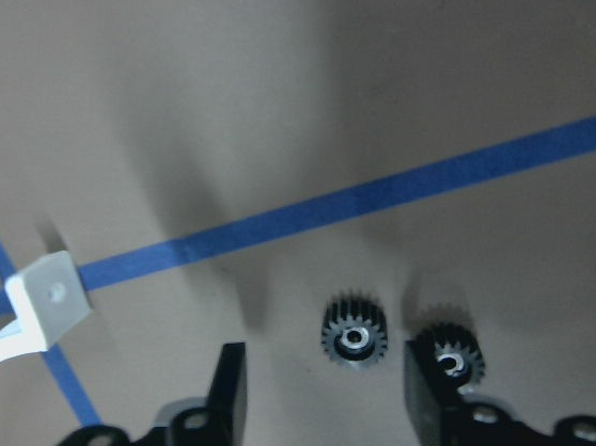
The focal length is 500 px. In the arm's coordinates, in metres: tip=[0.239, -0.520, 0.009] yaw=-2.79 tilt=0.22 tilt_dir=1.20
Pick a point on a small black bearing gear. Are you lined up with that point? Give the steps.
Small black bearing gear: at (353, 338)
Where the gripper would land: (325, 358)
Gap right in the image ≈ 0.009 m
Gap up in the image ≈ 0.007 m
Image right, in the arm's axes = (cos(yaw), sin(yaw)) = (cos(-2.79), sin(-2.79)) = (-0.939, -0.344)
Image up, in the arm's axes = (-sin(yaw), cos(yaw)) = (0.344, -0.939)
Move = gap right · image right + gap up · image up = 0.009 · (-0.939, -0.344) + 0.007 · (0.344, -0.939) = (-0.006, -0.010) m
New position = tip + move = (0.239, -0.520) + (-0.006, -0.010) = (0.233, -0.530) m
Length of the move = √((-0.006)² + (-0.010)²) = 0.012 m
Lined up (within 0.02 m)? 0.012 < 0.02, so yes
